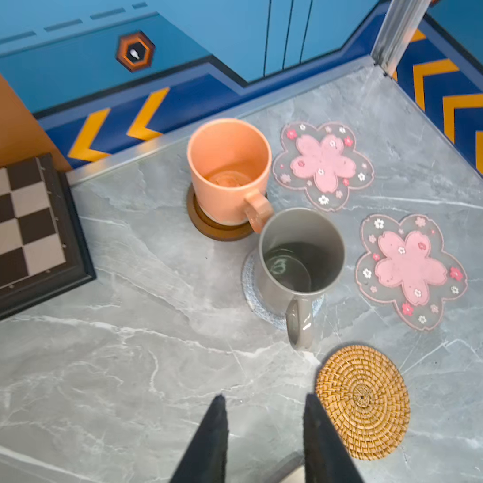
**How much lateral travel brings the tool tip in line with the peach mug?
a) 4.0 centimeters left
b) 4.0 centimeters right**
a) 4.0 centimeters left

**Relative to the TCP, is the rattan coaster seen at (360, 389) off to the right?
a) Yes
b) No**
a) Yes

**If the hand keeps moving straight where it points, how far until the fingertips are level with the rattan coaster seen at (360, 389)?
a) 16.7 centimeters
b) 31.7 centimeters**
a) 16.7 centimeters

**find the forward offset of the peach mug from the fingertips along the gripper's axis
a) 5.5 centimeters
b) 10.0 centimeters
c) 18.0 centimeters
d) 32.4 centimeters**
d) 32.4 centimeters

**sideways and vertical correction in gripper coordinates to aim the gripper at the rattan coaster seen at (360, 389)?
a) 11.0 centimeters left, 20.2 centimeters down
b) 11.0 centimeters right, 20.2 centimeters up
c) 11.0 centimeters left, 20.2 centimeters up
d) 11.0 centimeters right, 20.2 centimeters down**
d) 11.0 centimeters right, 20.2 centimeters down

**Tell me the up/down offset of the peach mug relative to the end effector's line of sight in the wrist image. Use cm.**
0.5 centimeters up

